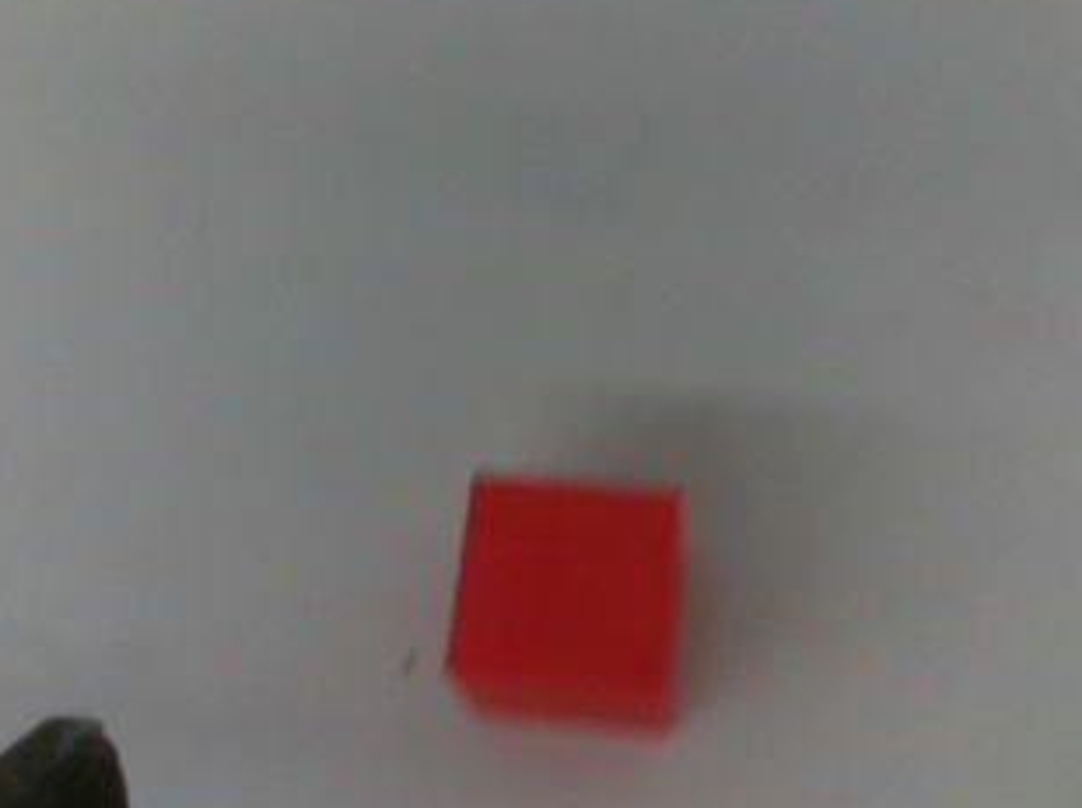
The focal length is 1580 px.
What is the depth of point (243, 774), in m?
0.401
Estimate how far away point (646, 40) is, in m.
0.484
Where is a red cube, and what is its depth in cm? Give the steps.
Pixel: (565, 613)
Edge pixels: (456, 590), (672, 609)
Span in the image = √((672 − 456)² + (609 − 590)²) = 217 px
Real span ≈ 5.0 cm
Depth = focal length × real span / span in the image = 1580 × 5.0 / 217 = 36.4 cm
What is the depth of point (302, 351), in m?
0.449
